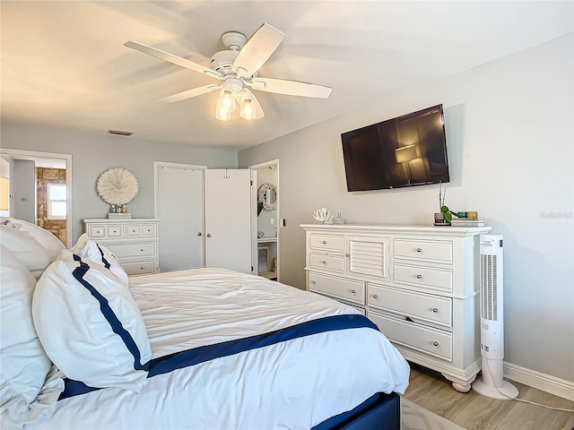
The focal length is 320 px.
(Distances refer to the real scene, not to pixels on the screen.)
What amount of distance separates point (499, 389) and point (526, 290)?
713mm

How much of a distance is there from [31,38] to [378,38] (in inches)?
87.9

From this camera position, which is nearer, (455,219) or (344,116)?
(455,219)

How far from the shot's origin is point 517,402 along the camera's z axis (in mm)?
2080

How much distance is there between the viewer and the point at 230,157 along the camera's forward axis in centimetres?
563

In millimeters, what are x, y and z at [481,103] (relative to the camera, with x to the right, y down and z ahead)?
(1525, -877, 2520)

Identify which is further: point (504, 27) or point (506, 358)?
point (506, 358)

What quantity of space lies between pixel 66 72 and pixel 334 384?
293 centimetres

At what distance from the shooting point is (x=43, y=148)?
4.06 m

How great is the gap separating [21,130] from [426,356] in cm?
504

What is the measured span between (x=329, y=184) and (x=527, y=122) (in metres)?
2.01

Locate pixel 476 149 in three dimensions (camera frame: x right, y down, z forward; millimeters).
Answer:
(1504, -523, 2543)

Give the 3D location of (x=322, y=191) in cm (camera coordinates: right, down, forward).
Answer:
(44, -29, 396)

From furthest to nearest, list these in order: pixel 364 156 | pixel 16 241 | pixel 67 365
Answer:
pixel 364 156 → pixel 16 241 → pixel 67 365

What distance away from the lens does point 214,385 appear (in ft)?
3.63

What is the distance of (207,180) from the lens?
521 centimetres

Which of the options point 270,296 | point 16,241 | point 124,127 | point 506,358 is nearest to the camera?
point 16,241

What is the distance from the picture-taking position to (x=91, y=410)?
3.16ft

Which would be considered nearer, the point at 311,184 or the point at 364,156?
the point at 364,156

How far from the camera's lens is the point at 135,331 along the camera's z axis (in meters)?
1.12

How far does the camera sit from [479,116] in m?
2.53

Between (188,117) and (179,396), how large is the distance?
3.29 m

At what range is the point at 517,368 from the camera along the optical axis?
92.1 inches
